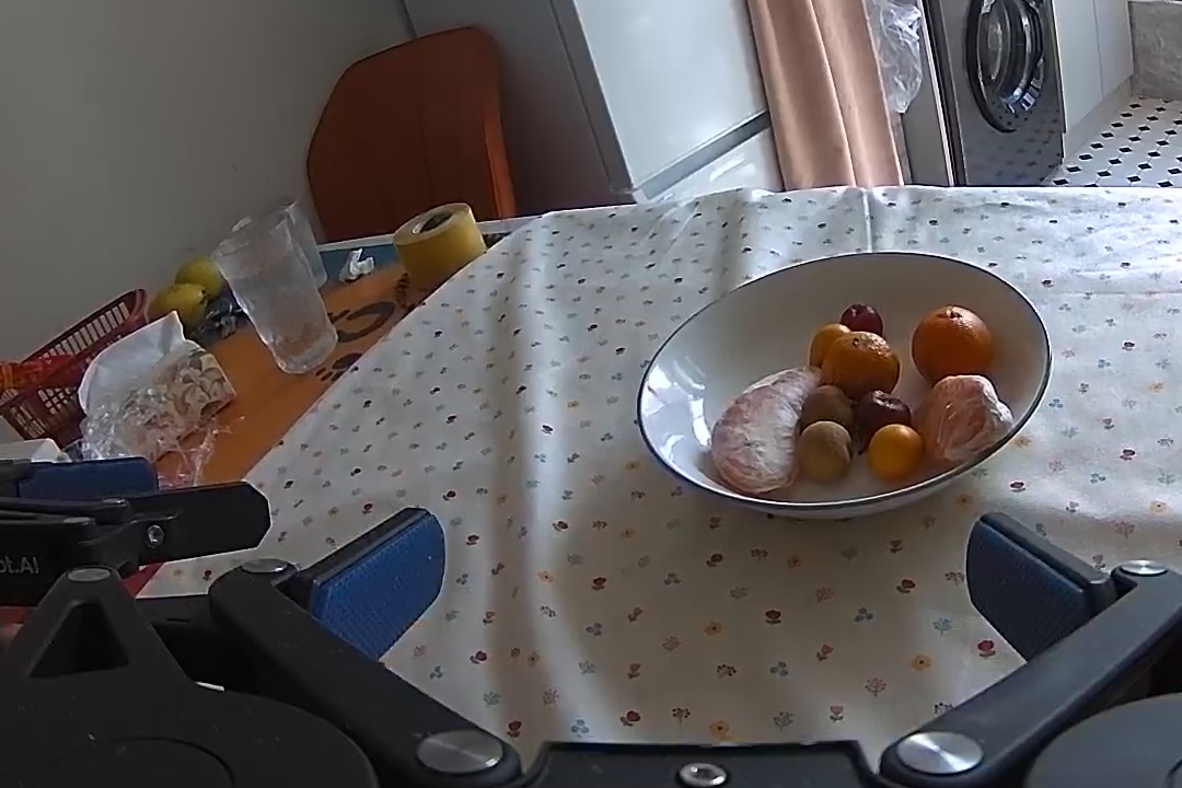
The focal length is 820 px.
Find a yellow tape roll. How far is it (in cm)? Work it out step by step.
Pixel: (440, 242)
Endpoints: (400, 263), (480, 230)
Apparent span = sqrt((480 - 400)**2 + (263 - 230)**2) = 87 px
True span ~ 8.0 cm
Distance = focal length * true span / apparent span = 820 * 8.0 / 87 = 75.4 cm
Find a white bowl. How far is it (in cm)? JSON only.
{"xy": [690, 387], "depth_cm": 44.4}
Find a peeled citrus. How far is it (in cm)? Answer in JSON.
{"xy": [974, 417], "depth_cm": 32.4}
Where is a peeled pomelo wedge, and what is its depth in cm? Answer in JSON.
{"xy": [761, 437], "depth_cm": 38.8}
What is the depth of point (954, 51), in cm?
172.2
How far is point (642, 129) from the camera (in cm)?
123.5
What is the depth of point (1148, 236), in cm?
49.0
